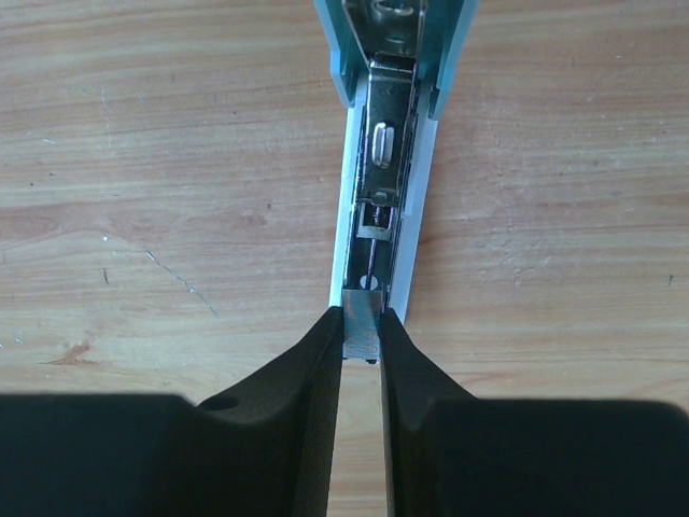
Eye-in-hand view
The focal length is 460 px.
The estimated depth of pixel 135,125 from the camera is 174 millimetres.
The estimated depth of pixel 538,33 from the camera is 142 millimetres.
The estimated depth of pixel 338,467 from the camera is 221 millimetres.
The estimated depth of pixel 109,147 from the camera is 179 millimetres.
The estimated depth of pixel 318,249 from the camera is 181 millimetres.
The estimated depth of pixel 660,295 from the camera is 166 millimetres.
